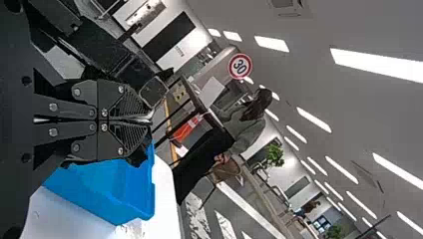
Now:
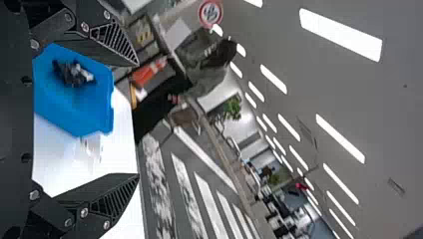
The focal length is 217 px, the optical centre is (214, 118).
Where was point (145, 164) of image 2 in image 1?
[189, 225]
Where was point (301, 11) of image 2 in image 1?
[333, 50]
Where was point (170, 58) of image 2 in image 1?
[206, 113]
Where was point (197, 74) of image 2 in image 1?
[234, 126]
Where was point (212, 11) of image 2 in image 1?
[242, 64]
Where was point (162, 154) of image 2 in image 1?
[206, 213]
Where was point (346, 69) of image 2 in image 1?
[399, 99]
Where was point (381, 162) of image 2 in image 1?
out of view
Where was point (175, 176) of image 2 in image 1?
[221, 237]
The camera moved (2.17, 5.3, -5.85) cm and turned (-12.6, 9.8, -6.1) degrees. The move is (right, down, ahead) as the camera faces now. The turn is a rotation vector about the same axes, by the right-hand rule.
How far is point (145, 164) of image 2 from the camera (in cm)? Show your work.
Same point in image 1: (189, 225)
Lens distortion: small
With the camera's turn undone = (189, 225) rotated by (12.6, -9.8, 6.1) degrees = (145, 169)
Parallax in y = 169 - 164 = 5 px, too small to triangulate
Estimated depth ≈ 239.5 cm
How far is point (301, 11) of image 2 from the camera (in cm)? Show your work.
Same point in image 1: (333, 50)
Lens distortion: small
With the camera's turn undone = (333, 50) rotated by (12.6, -9.8, 6.1) degrees = (305, 13)
Parallax in x = 305 - 301 = 4 px, too small to triangulate
Estimated depth ≈ 285.2 cm
